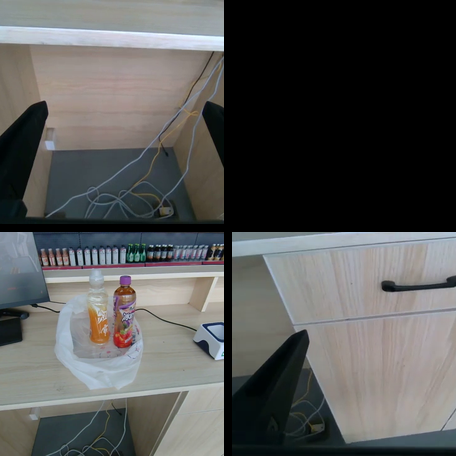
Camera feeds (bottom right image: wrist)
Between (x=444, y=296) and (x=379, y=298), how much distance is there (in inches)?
4.74

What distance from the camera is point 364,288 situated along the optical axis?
31.9 cm

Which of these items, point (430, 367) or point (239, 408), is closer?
point (239, 408)

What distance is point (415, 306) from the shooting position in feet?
1.169

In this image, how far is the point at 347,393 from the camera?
24.84 inches

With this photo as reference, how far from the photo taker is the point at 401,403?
0.747 metres

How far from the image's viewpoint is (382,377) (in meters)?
0.572

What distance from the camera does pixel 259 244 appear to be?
0.907 feet

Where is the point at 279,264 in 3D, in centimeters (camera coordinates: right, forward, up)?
(-8.2, 27.6, 10.3)

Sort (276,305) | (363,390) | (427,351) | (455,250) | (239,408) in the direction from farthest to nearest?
(276,305) > (363,390) > (427,351) > (455,250) > (239,408)

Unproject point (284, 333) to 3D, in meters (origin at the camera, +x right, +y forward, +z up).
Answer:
(-0.317, 1.155, 0.056)

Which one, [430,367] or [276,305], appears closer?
[430,367]

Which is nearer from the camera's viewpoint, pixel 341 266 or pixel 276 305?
pixel 341 266

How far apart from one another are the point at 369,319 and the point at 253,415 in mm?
323

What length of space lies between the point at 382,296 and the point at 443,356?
0.951 ft

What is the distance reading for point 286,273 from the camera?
0.288 metres

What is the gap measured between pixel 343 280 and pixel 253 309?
2.744 feet

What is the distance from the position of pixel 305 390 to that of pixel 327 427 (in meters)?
0.253

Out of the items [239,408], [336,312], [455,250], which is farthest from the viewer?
[336,312]

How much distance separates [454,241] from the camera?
0.261 metres

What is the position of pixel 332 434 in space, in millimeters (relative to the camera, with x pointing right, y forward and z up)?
(-59, 1083, -478)

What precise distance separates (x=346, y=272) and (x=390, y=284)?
0.228ft

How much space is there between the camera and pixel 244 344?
120.1 cm
